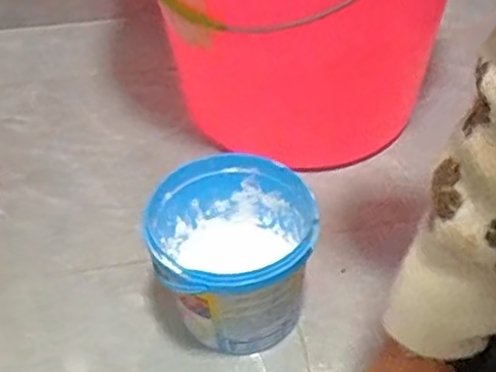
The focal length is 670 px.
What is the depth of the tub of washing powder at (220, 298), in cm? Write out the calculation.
Edge pixels: (232, 152), (233, 355)
Physical span ≈ 17.1 cm
Apparent span = √((233 - 232)² + (355 - 152)²) = 203 px
Depth = focal length · physical span / apparent span = 670 · 17.1 / 203 = 56.4 cm
